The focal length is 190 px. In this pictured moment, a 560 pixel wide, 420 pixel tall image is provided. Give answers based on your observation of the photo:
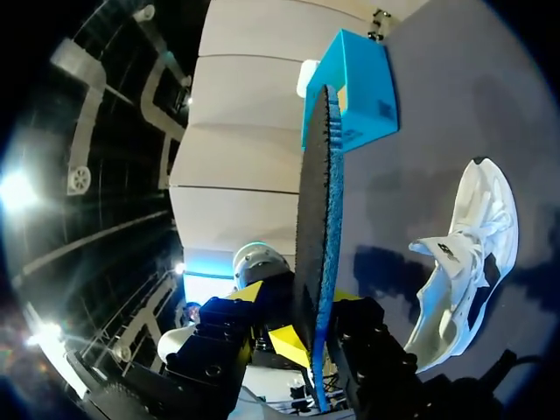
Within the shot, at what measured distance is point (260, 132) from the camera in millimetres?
1721

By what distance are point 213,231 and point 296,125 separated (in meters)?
1.396

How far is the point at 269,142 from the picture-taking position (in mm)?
1712

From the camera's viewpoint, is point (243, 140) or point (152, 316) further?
point (152, 316)

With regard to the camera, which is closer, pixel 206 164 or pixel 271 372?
pixel 206 164

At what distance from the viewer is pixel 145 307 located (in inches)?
150.63

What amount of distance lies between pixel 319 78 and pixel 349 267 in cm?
68.3

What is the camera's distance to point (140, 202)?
382.1 cm

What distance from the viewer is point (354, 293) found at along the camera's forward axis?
0.490 meters

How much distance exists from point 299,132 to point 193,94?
1243 millimetres

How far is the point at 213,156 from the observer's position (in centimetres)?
155.2

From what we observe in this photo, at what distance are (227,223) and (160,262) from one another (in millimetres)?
5124

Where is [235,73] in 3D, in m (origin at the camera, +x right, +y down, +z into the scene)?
(-0.564, -1.427, 1.376)

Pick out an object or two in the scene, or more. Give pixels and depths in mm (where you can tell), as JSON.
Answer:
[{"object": "blue shoebox", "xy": [354, 87], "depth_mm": 304}, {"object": "white shoe", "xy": [465, 253]}]

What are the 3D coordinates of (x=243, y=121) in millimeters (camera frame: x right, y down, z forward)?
(-503, -978, 1689)

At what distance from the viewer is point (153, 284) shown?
4.398 m

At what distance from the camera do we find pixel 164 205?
16.297 ft

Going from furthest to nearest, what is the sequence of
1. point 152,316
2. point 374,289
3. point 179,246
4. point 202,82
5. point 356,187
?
point 179,246, point 152,316, point 202,82, point 356,187, point 374,289
